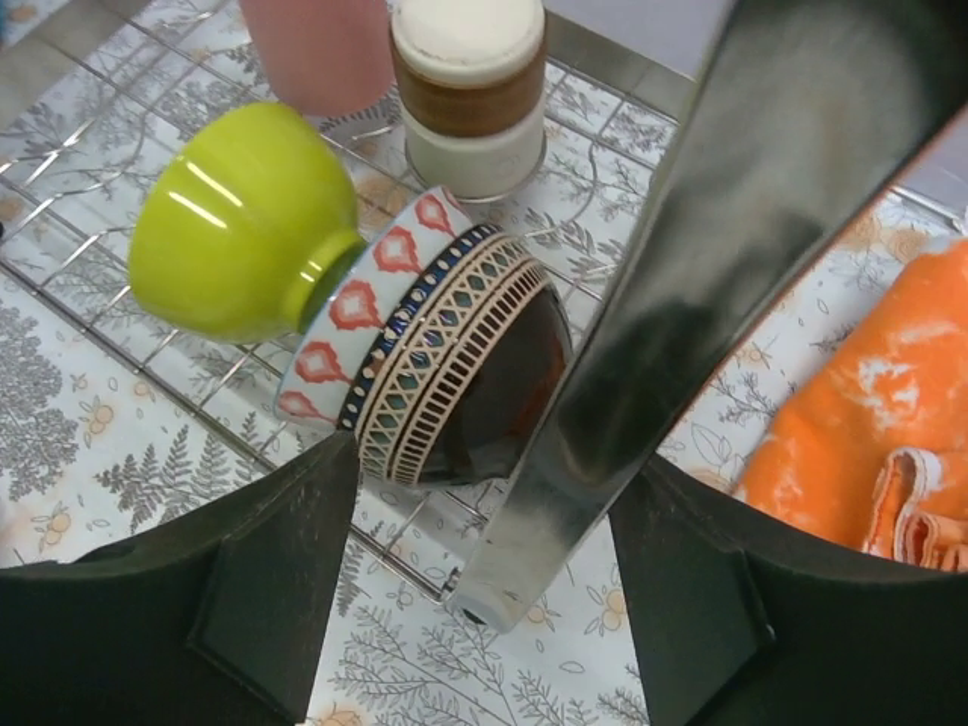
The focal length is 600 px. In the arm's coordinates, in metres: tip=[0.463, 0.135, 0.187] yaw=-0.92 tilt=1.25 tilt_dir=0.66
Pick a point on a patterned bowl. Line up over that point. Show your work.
Patterned bowl: pixel (351, 316)
Where the gripper would land: (485, 529)
Gap right in the image ≈ -0.042 m
Gap up in the image ≈ 0.049 m
Image right, in the arm's axes = (cos(yaw), sin(yaw)) = (cos(-0.92), sin(-0.92)) = (0.606, -0.796)
Image up, in the arm's axes = (-sin(yaw), cos(yaw)) = (0.796, 0.606)
Move = gap right × image right + gap up × image up = -0.042 × (0.606, -0.796) + 0.049 × (0.796, 0.606) = (0.014, 0.063) m
Target = tip + move = (0.463, 0.135) + (0.014, 0.063) = (0.477, 0.198) m
Distance to move = √(0.014² + 0.063²) = 0.065 m
Already lined up (within 0.02 m)? 0.065 ≥ 0.02, so no
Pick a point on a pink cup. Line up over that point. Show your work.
Pink cup: pixel (324, 49)
Where the gripper would land: (485, 529)
Gap right in the image ≈ -0.082 m
Gap up in the image ≈ 0.223 m
Image right, in the arm's axes = (cos(yaw), sin(yaw)) = (cos(-0.92), sin(-0.92)) = (0.606, -0.796)
Image up, in the arm's axes = (-sin(yaw), cos(yaw)) = (0.796, 0.606)
Move = gap right × image right + gap up × image up = -0.082 × (0.606, -0.796) + 0.223 × (0.796, 0.606) = (0.128, 0.200) m
Target = tip + move = (0.463, 0.135) + (0.128, 0.200) = (0.591, 0.335) m
Distance to move = √(0.128² + 0.200²) = 0.237 m
Already lined up (within 0.02 m)? 0.237 ≥ 0.02, so no
